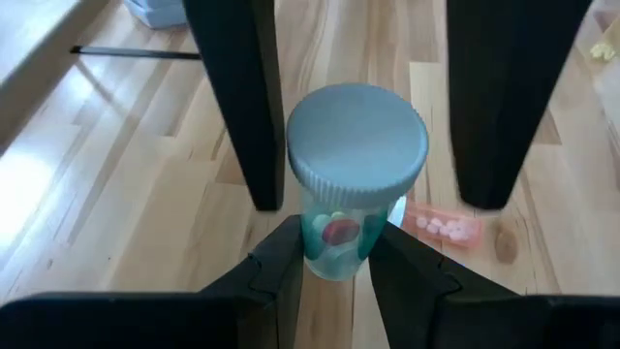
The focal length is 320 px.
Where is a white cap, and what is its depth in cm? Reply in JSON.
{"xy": [356, 130], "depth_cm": 6.7}
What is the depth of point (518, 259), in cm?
22.5
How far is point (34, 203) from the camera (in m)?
0.264
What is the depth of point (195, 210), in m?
0.256
